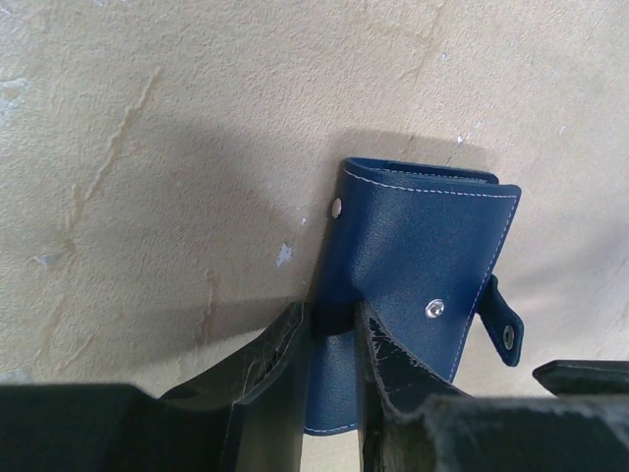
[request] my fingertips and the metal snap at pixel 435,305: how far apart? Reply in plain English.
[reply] The metal snap at pixel 435,305 is 4.3 centimeters away.
